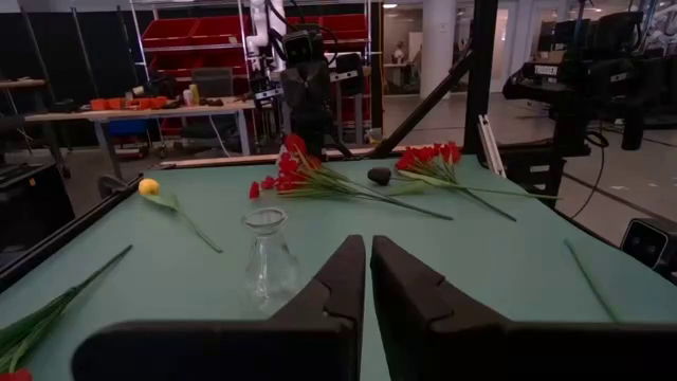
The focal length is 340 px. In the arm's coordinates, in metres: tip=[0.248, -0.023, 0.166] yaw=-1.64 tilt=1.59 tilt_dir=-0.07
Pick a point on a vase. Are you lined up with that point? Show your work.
Vase: at (271, 273)
Going straight down, the gripper lands: below the picture
Gap right in the picture: about -0.084 m
Gap up in the picture: about 0.194 m
Picture right, in the arm's axes = (cos(yaw), sin(yaw)) = (cos(-1.64), sin(-1.64)) = (-0.069, -0.998)
Picture up, in the arm's axes = (-sin(yaw), cos(yaw)) = (0.998, -0.069)
Move = gap right * picture right + gap up * picture up = -0.084 * (-0.069, -0.998) + 0.194 * (0.998, -0.069) = (0.199, 0.070) m
New position = tip + move = (0.248, -0.023) + (0.199, 0.070) = (0.447, 0.047) m
Length of the move = sqrt(0.199^2 + 0.070^2) = 0.211 m
Lined up (within 0.02 m)? 0.211 >= 0.02, so no
